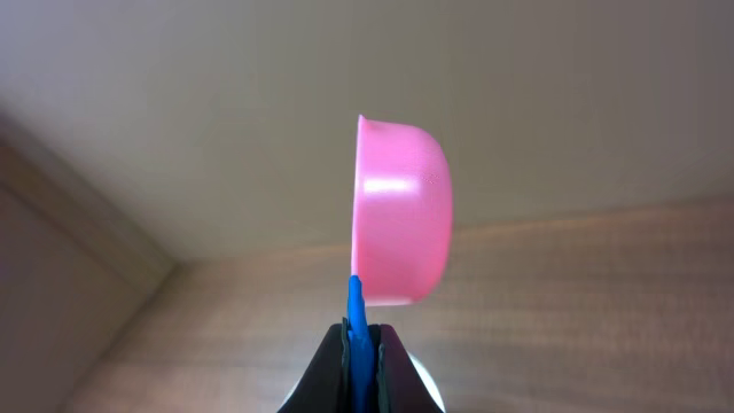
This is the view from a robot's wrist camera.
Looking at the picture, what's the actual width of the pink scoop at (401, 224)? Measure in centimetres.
Looks like 3.1 cm.

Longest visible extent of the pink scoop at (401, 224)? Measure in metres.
It's 0.062 m long.

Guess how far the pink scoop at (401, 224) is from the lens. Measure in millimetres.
Roughly 116 mm.

